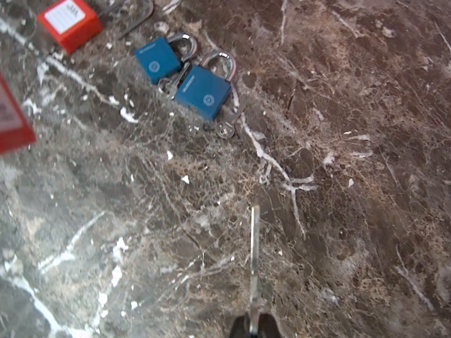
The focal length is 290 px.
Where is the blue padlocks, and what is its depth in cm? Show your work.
Pixel: (205, 91)
Edge pixels: (191, 70), (229, 94)
Span in pixels = sqrt((229 - 191)^2 + (94 - 70)^2) = 45 px
Physical span ≈ 4.5 cm
Distance = focal length * physical span / span in pixels = 290 * 4.5 / 45 = 29.0 cm
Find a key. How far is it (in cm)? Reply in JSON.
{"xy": [254, 256], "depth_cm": 26.3}
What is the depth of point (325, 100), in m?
0.312
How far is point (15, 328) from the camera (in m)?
0.243
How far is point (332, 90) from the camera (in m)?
0.315
